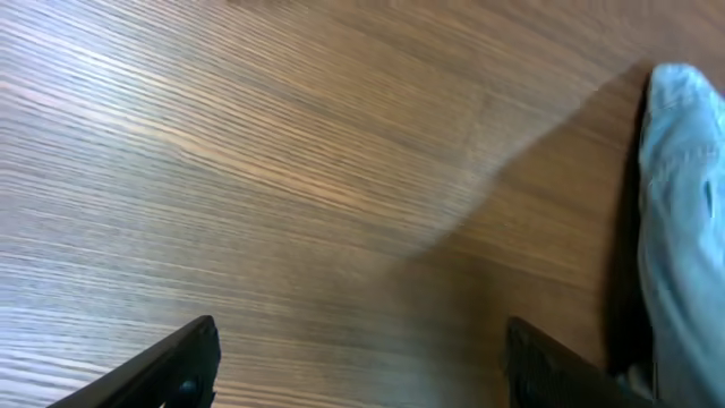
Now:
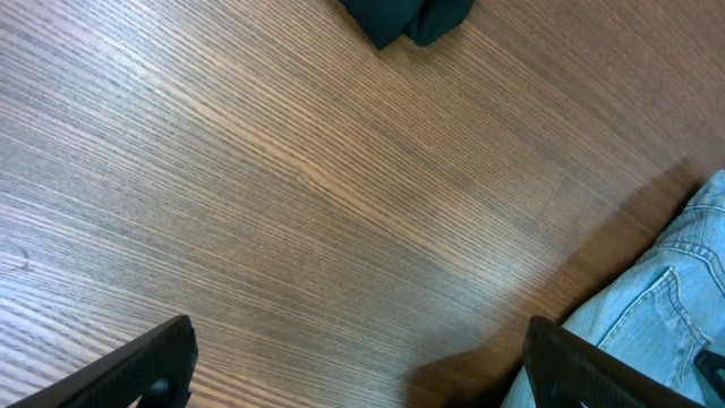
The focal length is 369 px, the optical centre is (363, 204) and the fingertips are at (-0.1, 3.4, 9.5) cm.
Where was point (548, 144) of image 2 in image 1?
[455, 60]
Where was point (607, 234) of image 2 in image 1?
[550, 148]
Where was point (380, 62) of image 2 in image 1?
[229, 4]
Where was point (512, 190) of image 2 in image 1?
[425, 120]
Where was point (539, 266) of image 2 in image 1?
[477, 198]
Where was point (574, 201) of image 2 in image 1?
[503, 118]
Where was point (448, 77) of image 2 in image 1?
[316, 6]
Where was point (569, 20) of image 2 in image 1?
out of view
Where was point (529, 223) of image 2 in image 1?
[454, 153]
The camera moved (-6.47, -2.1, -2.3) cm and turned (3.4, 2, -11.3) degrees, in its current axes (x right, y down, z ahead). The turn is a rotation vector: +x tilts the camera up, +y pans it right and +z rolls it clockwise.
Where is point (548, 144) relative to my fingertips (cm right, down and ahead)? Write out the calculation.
Match in image 1: (455, 60)
Lens distortion: small
Corrected for the turn = (455, 60) rotated by (-3.4, -2, 11.3) degrees = (463, 105)
Shift in x = 463 − 548 = -85 px
Pixels from centre = 463 − 363 = 100 px
Depth = (focal length × move right − pixels from centre × move ahead) / shift = (369 × (-6.47) − 100 × (-2.3)) / (-85) = (-2387.43 − (-230)) / (-85) = -2157.43 / (-85) = 25.4 cm
Right of the camera ≈ 12.9 cm
Down from the camera ≈ -4.2 cm
Offset = (right, down, depth) − fingertips = (12.9, -4.2, 25.4) − (-0.1, 3.4, 9.5) = (13.0, -7.6, 15.9) cm
Between the fingers? no
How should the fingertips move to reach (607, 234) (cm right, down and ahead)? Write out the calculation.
Match in image 1: (550, 148)
Lens distortion: small
Corrected for the turn = (550, 148) rotated by (-3.4, -2, 11.3) degrees = (538, 206)
Shift in x = 538 − 607 = -69 px
Pixels from centre = 538 − 363 = 175 px
Depth = (focal length × move right − pixels from centre × move ahead) / shift = (369 × (-6.47) − 175 × (-2.3)) / (-69) = (-2387.43 − (-402.5)) / (-69) = -1984.93 / (-69) = 28.8 cm
Right of the camera ≈ 19.3 cm
Down from the camera ≈ 2.3 cm
Offset = (right, down, depth) − fingertips = (19.3, 2.3, 28.8) − (-0.1, 3.4, 9.5) = (19.4, -1.1, 19.3) cm
Between the fingers? no
